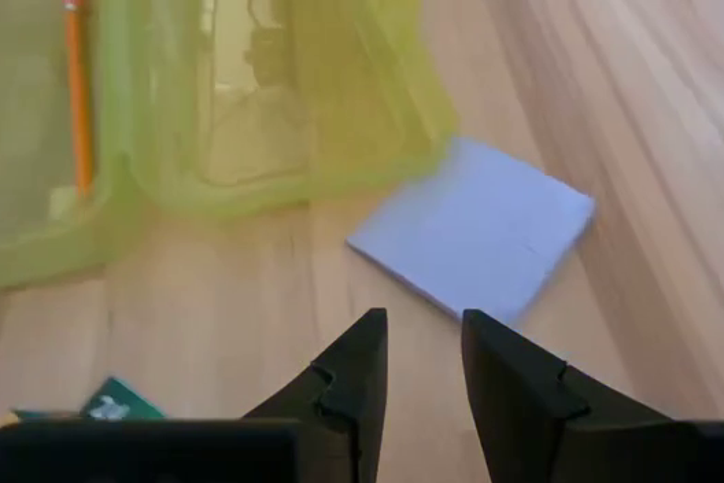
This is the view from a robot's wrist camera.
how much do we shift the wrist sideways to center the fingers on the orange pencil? 194mm left, roughly.
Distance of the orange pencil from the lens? Around 262mm.
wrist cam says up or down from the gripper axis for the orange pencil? Up, toward the orange pencil.
